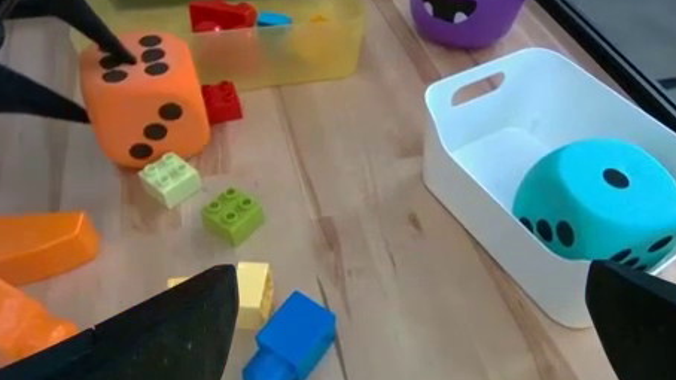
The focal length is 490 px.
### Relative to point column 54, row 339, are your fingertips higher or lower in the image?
higher

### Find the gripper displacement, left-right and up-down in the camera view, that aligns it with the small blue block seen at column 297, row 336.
58 mm to the left, 112 mm down

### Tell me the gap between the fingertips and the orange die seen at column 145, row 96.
306 mm

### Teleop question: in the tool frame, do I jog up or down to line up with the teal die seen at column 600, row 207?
down

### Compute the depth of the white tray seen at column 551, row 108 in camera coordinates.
422 mm

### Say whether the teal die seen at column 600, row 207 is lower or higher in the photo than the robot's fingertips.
higher

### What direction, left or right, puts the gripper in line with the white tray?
right

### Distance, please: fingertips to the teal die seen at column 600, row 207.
215 mm

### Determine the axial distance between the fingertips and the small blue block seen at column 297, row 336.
140 mm

